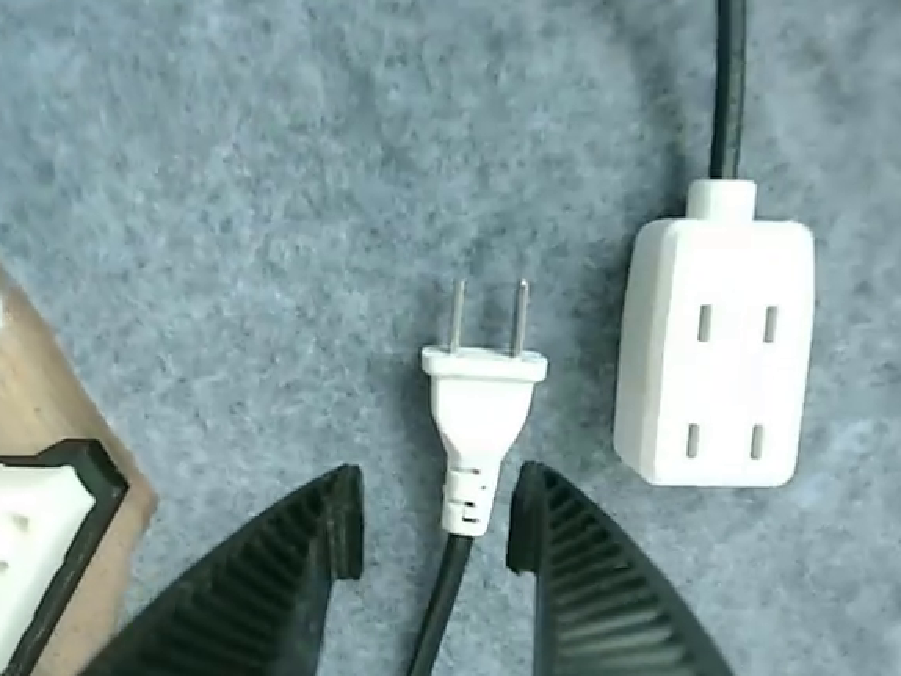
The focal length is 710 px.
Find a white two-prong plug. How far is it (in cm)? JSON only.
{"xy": [481, 400], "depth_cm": 15.2}
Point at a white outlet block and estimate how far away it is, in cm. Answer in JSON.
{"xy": [713, 350], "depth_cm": 13.7}
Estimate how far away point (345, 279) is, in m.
0.159
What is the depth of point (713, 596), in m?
0.170
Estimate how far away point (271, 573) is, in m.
0.100
